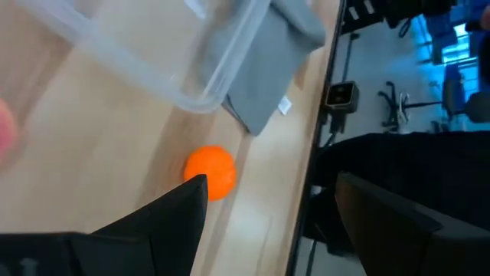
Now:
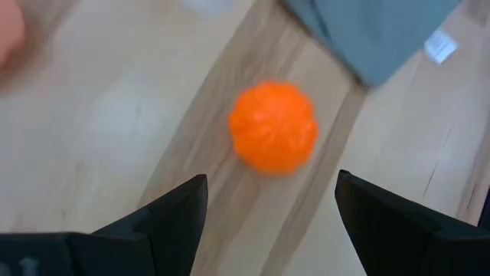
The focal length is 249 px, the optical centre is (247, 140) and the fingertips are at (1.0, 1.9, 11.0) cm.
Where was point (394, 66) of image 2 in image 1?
[265, 120]
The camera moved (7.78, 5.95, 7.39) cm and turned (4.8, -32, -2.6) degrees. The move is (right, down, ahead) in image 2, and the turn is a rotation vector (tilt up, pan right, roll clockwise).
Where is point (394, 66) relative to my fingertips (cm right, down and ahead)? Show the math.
Same point in image 1: (265, 120)
Lens distortion: small
With the camera's turn undone = (265, 120) rotated by (-4.8, 32, 2.6) degrees = (429, 144)
Shift in y = 144 − 66 = 78 px
Pixels from centre = 144 − 140 = 4 px
Depth = (focal length × move down − pixels from centre × move ahead) ÷ shift = (249 × 5.95 − 4 × 7.39) ÷ 78 = (1481.55 − 29.56) ÷ 78 = 1451.99 ÷ 78 = 18.6 cm
Right of the camera ≈ 11.2 cm
Down from the camera ≈ -5.6 cm
Offset = (right, down, depth) − fingertips = (11.2, -5.6, 18.6) − (1.0, 1.9, 11.0) = (10.2, -7.5, 7.6) cm
Would the fingertips close on that exact spot? no
